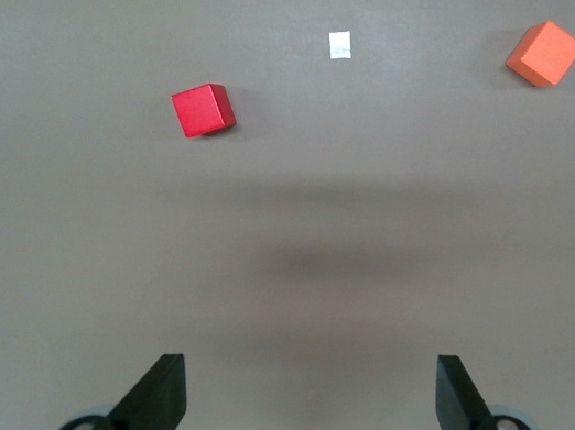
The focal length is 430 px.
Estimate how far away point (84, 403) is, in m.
0.628
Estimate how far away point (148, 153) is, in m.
0.539
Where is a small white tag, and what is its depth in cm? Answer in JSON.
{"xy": [339, 40], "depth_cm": 50.2}
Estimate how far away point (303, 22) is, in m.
0.498
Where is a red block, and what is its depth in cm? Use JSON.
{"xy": [202, 108], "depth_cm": 47.6}
